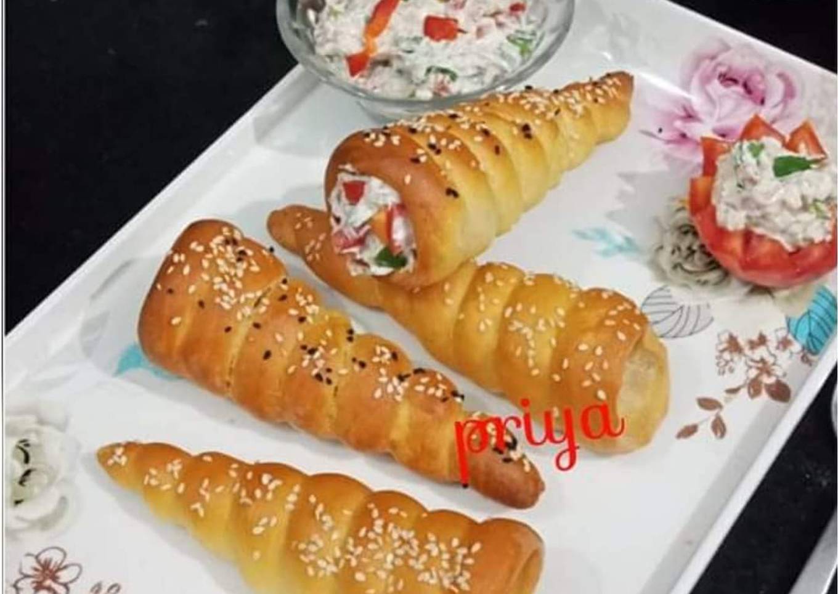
Along the viewing direction, how far away is the creamy salad filling at x=370, y=225?
A: 13 cm
B: 28 cm
C: 60 cm
Answer: C
Please estimate how far the creamy salad filling at x=370, y=225 lies from the baked bread cone at x=309, y=361.
A: 4 cm
B: 3 cm
Answer: A
Can you tell if the surface at x=589, y=207 is more than 100 cm away from the camera?
A: No
B: Yes
Answer: A
Looking at this photo, what's the depth of the surface at x=357, y=416?
A: 58 cm
B: 172 cm
C: 296 cm
D: 100 cm
Answer: A
